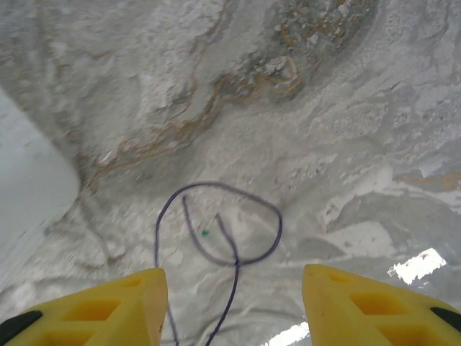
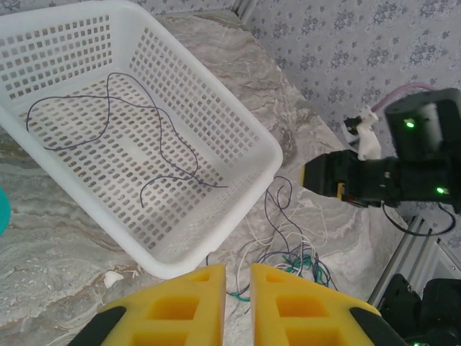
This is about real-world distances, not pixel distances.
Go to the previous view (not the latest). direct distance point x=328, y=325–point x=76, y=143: 7.1in.
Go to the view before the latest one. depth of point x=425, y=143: 5.5in.
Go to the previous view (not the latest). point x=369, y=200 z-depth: 5.8in.
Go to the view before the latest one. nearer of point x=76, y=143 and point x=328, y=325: Point x=328, y=325.
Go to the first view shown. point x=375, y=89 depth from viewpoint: 5.6in.
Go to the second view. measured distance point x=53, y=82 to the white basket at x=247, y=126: 11.3in.
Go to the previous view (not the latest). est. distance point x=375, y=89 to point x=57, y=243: 8.7in.
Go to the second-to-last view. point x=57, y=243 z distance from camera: 7.6in.
